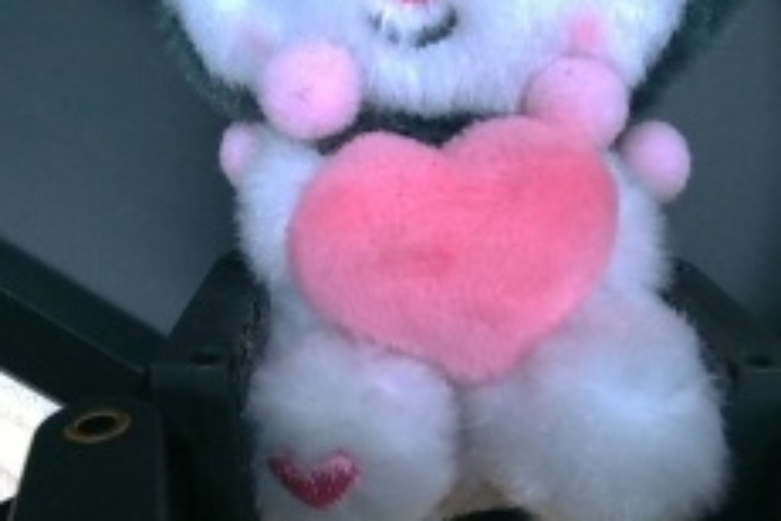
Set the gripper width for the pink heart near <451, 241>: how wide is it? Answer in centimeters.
It measures about 3.0 cm.
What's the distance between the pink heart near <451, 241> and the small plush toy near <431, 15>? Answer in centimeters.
~2.4 cm
